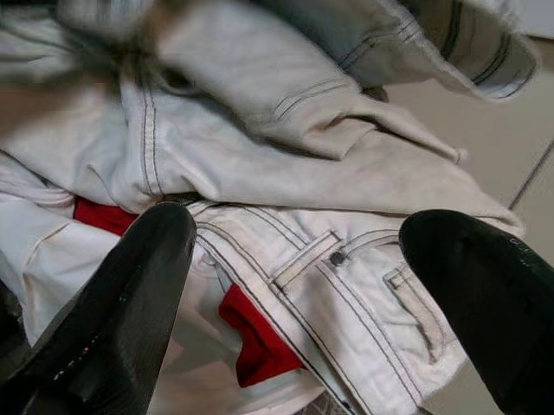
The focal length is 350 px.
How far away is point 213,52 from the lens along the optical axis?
196mm

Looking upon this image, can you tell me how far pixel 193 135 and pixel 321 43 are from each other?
9.6 cm

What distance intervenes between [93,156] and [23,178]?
52 mm

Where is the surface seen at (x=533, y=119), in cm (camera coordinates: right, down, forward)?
(26.5, -8.7, 36.0)

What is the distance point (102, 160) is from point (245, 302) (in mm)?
135

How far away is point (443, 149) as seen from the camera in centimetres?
23.4

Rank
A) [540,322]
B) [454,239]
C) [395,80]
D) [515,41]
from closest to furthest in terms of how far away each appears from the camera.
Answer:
[540,322] < [454,239] < [515,41] < [395,80]

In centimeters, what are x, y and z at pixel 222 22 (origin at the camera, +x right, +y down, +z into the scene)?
(-3.1, -10.2, 19.6)

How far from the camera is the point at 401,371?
0.19 meters

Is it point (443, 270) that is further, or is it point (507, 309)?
point (443, 270)

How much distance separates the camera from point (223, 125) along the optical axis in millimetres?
212

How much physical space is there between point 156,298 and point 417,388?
7.24 inches

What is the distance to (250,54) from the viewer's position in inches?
7.72

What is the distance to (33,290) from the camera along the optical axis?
8.55 inches

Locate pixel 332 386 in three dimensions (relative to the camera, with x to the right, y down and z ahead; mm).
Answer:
(30, 98, 187)

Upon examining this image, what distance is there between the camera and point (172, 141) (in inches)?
8.02

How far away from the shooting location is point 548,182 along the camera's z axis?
0.38 m

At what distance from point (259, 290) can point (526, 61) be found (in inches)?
7.53

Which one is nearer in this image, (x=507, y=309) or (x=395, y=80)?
(x=507, y=309)

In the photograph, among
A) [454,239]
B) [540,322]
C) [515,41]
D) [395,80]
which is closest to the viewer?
[540,322]

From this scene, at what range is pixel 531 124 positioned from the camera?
0.36 metres

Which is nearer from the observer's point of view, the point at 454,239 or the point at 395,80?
the point at 454,239

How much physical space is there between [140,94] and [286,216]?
118mm
